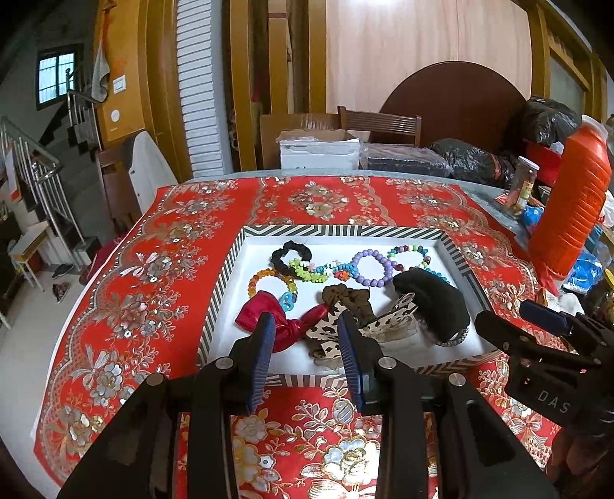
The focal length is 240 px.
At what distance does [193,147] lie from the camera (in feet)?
3.312

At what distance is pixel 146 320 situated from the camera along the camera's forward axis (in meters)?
0.255

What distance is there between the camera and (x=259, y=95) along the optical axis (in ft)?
3.150

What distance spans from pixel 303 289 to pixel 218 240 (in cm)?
18.8

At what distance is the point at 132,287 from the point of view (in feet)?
0.977

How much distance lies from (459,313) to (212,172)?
47.88 inches

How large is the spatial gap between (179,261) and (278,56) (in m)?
0.971

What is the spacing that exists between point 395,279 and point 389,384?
0.738ft

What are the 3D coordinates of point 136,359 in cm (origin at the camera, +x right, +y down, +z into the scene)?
(-20.5, 12.2, 20.9)

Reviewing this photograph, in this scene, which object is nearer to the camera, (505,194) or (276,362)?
(276,362)

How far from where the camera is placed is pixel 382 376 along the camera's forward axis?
7.0cm

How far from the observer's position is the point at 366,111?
1013 millimetres

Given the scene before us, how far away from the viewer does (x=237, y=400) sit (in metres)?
0.065

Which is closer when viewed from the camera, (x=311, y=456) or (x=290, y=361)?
(x=311, y=456)

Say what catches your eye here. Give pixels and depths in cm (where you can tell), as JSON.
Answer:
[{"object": "black scrunchie", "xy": [289, 251], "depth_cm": 35.8}, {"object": "black pouch", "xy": [433, 299], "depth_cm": 23.7}, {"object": "chair", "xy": [378, 123], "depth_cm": 86.2}, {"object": "tall orange bottle", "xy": [571, 199]}, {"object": "leopard bow", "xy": [360, 322]}, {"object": "red bow", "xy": [276, 316]}]

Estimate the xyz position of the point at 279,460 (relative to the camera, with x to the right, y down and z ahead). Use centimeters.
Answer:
(-2.4, 17.4, 14.6)

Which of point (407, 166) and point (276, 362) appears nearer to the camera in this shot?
point (276, 362)

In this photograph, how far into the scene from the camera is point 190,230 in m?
0.417
